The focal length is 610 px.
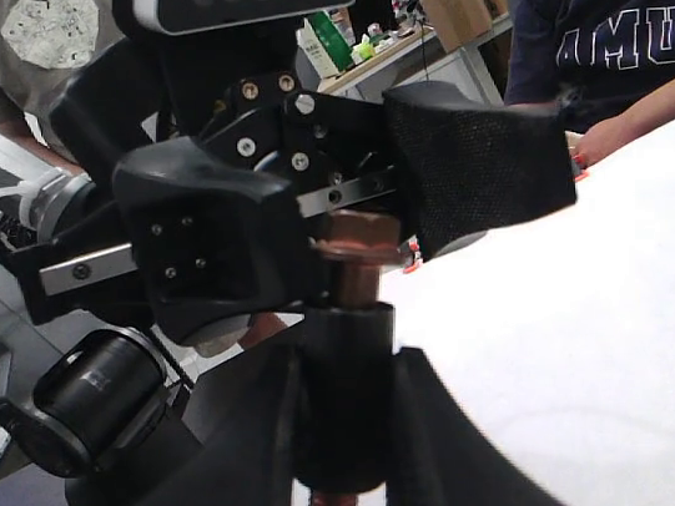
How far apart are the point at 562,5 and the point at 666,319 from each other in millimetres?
759

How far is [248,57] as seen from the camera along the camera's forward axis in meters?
0.208

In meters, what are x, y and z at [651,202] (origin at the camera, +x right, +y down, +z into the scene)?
(0.270, -0.044, 0.528)

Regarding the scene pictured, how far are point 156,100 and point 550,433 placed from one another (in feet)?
0.970

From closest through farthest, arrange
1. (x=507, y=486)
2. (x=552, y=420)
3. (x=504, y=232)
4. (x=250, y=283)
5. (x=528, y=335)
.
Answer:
(x=507, y=486)
(x=250, y=283)
(x=552, y=420)
(x=528, y=335)
(x=504, y=232)

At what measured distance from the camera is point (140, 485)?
0.439 meters

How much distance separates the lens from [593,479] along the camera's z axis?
333mm

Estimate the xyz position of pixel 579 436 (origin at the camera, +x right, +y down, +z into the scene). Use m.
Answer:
(0.141, 0.107, 0.361)

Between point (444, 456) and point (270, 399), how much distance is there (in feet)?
0.095

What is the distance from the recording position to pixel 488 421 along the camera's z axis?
413mm

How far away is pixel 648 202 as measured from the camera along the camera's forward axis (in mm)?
530

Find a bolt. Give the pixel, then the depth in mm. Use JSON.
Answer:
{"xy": [356, 232], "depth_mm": 116}

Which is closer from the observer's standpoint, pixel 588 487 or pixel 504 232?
pixel 588 487

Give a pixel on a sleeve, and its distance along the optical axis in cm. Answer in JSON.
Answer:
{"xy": [341, 390], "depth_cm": 10.9}

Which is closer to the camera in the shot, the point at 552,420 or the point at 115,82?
the point at 115,82

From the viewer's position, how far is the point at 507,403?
41.8cm

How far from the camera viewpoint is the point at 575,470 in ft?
1.129

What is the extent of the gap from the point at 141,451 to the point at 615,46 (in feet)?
2.908

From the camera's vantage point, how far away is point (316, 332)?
11.1 cm
